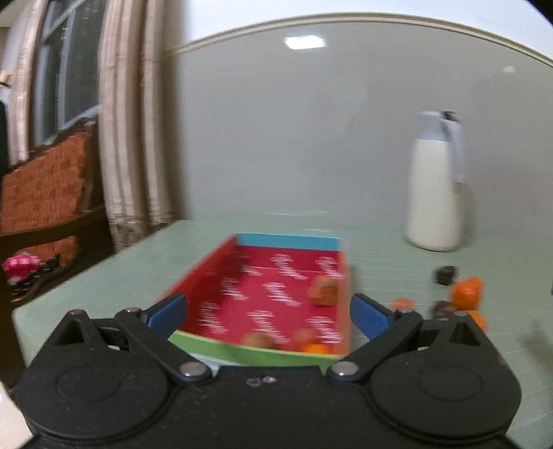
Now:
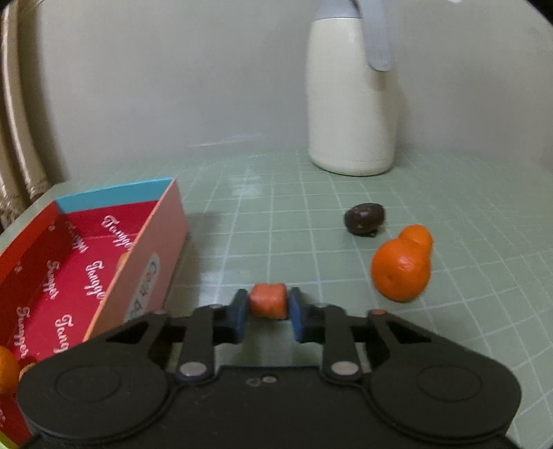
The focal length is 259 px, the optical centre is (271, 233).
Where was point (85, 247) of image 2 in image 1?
[259, 273]
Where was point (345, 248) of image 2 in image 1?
[434, 291]
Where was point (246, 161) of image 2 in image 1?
[360, 234]
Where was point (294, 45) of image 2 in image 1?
[398, 149]
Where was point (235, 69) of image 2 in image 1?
[355, 162]
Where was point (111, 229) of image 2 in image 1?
[281, 264]
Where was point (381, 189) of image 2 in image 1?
[453, 260]
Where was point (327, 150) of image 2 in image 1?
[420, 232]
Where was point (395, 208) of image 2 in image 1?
[461, 272]
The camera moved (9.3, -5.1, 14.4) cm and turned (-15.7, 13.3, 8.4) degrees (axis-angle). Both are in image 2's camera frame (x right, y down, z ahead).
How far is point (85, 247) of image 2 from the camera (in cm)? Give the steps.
Same point in image 1: (259, 273)
Lens distortion: too large to triangulate
Depth ≈ 22.6 cm
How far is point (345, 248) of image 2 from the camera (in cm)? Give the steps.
Same point in image 1: (434, 291)
Lens distortion: too large to triangulate
Depth ≈ 20.6 cm
